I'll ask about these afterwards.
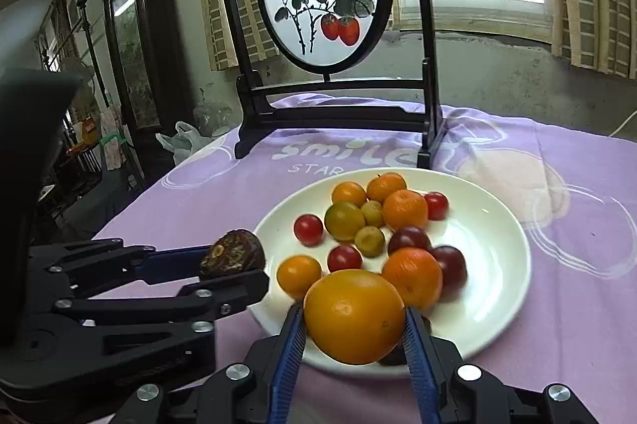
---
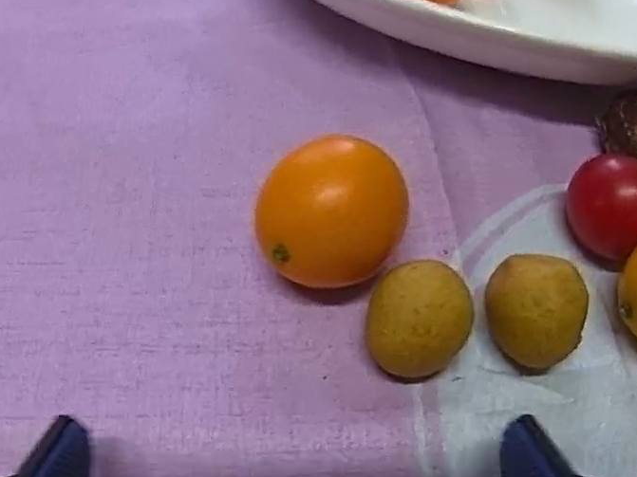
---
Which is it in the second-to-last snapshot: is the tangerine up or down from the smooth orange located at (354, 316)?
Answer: up
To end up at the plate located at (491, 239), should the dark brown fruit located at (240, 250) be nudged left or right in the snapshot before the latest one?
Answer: right
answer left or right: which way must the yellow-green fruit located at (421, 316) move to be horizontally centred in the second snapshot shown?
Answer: left
